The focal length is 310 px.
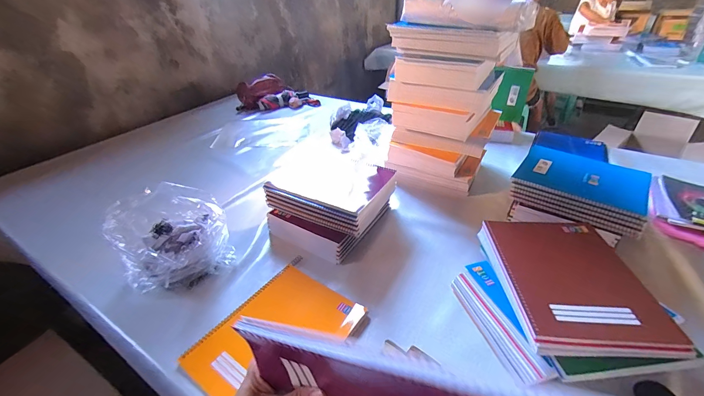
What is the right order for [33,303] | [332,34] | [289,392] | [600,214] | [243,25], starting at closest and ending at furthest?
[289,392], [600,214], [33,303], [243,25], [332,34]

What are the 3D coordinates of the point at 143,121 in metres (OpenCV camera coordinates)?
(-0.908, -0.335, 1.356)

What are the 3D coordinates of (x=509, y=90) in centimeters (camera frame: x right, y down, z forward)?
(53.3, -36.1, 105.2)

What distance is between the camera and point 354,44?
238.1cm

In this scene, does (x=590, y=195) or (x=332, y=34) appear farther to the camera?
(x=332, y=34)

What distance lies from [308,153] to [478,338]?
0.774 metres

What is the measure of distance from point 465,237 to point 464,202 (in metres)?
0.146

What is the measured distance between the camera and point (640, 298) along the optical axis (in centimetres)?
47.0

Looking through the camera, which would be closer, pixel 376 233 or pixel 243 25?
pixel 376 233

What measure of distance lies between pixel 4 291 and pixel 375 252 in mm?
1210

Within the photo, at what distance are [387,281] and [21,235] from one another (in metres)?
1.206

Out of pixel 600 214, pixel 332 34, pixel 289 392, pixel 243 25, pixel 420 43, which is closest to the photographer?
pixel 289 392

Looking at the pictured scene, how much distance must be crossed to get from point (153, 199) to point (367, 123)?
70.2 cm

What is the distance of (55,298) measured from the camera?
42.72 inches

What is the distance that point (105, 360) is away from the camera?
2.785 feet

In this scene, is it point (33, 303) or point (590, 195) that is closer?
point (590, 195)

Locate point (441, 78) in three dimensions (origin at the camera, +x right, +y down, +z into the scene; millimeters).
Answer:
(214, -286, 744)

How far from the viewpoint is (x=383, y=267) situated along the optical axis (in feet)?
2.161

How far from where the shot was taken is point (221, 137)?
116.4 cm

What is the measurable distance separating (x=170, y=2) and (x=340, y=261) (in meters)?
1.324

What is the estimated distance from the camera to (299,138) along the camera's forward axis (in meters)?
1.157

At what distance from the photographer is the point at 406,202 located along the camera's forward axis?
33.81 inches

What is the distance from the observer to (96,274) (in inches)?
48.03
